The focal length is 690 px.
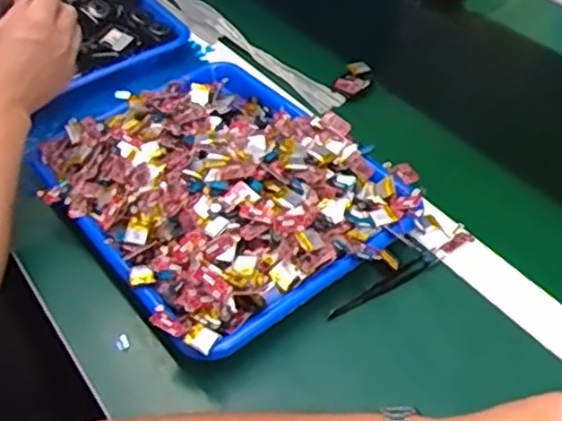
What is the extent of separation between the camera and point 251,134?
2.145ft

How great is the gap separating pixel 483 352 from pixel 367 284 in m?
0.111

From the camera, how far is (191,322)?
533 mm

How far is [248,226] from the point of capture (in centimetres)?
55.9

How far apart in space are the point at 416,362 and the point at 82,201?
0.322 metres

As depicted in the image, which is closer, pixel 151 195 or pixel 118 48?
pixel 151 195

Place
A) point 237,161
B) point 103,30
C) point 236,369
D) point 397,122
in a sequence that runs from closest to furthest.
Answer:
point 236,369 → point 237,161 → point 397,122 → point 103,30

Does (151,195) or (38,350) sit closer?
(151,195)

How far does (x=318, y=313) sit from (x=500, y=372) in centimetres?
15.7

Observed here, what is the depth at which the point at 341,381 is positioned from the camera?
1.842ft

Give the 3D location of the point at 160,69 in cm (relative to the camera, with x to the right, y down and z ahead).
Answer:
(-14.2, -16.7, 82.6)

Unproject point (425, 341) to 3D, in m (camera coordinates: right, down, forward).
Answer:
(0.119, 0.109, 0.572)

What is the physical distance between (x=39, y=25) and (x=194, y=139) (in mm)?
166

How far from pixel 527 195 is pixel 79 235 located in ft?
1.516

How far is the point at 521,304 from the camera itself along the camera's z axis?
57.9 centimetres

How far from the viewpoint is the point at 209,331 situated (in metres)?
0.519

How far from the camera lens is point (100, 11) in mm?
856

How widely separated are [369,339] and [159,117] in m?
0.291

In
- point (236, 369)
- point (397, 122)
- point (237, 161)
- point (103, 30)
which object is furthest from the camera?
point (103, 30)

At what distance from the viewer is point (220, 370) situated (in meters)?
0.543

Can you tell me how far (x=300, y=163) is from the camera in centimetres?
61.8

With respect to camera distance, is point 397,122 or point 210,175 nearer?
point 210,175

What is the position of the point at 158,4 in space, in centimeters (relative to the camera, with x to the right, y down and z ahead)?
(-16.2, -27.2, 92.1)
